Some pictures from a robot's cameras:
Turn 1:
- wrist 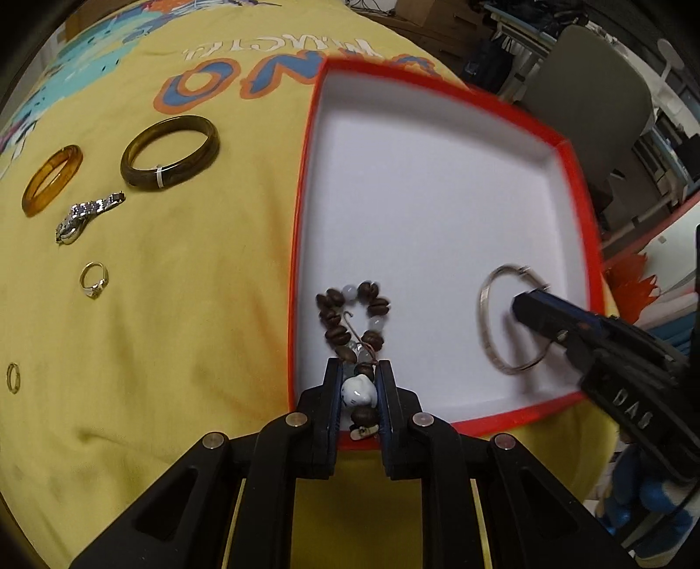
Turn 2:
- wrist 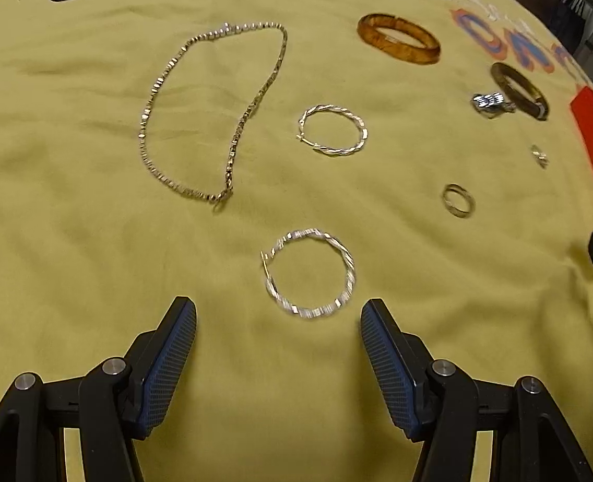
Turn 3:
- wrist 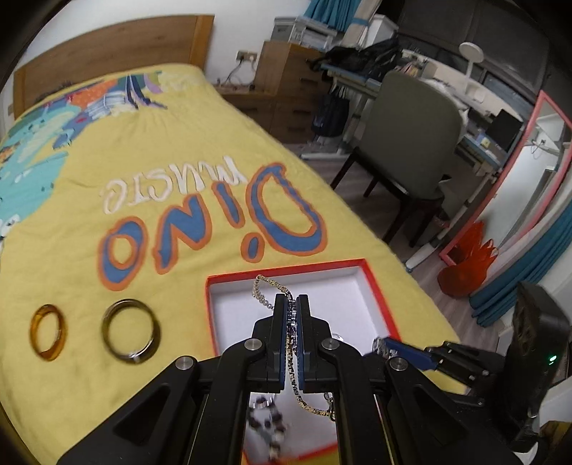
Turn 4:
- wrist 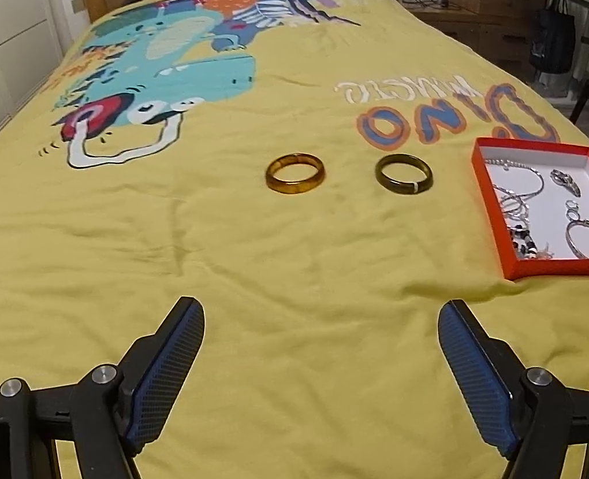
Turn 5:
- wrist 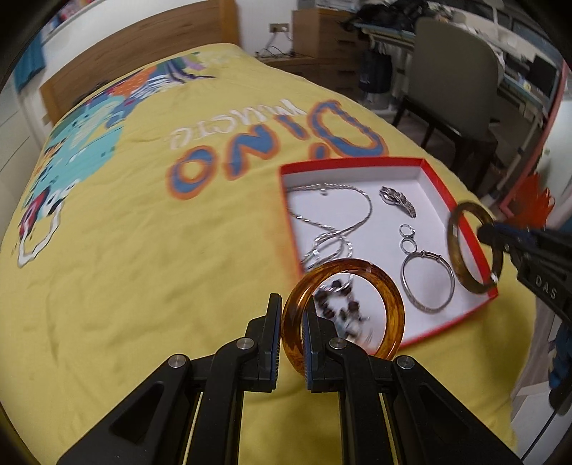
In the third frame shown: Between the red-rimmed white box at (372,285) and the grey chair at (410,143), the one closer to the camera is the red-rimmed white box.
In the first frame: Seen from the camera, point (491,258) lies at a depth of 16.3cm.
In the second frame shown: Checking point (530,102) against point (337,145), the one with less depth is point (337,145).
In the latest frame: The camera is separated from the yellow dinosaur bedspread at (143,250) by 21.8cm.
